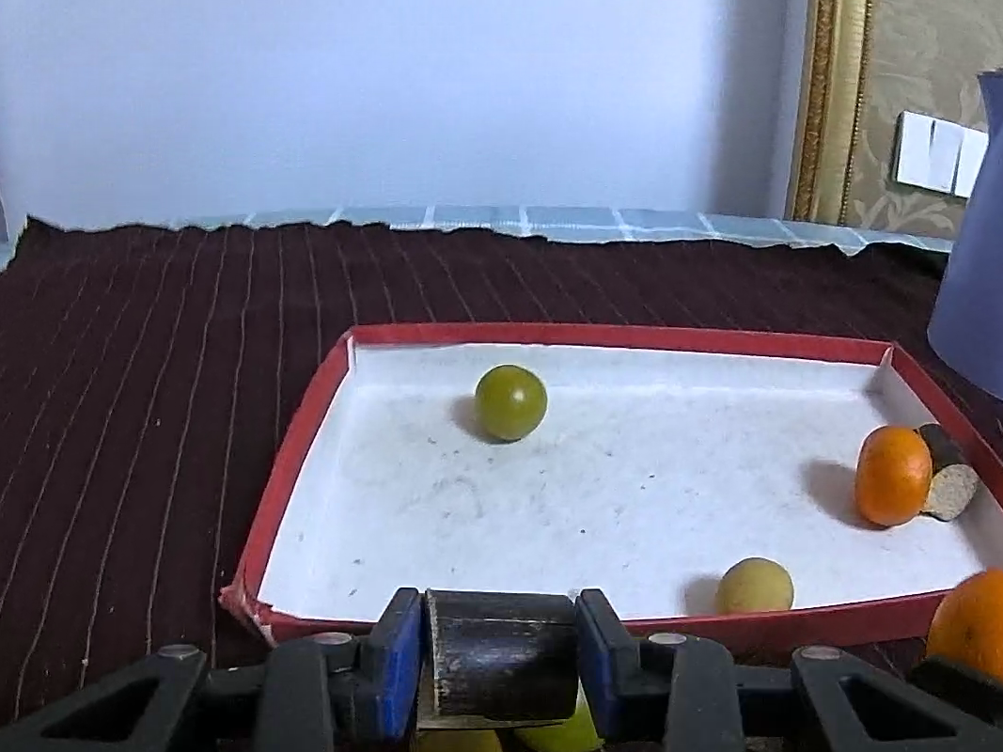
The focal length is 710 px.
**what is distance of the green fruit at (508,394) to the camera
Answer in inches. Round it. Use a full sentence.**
The green fruit at (508,394) appears at a camera distance of 12 inches.

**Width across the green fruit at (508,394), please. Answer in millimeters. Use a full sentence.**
A grasp on the green fruit at (508,394) requires a jaw opening of about 32 millimeters.

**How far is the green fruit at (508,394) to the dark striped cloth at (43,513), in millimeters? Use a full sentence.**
Measured in 3D, the distance from the green fruit at (508,394) to the dark striped cloth at (43,513) is 225 millimeters.

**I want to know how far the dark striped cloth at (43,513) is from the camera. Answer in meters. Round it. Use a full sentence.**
Relative to the camera, the dark striped cloth at (43,513) sits at a depth of 0.28 meters.

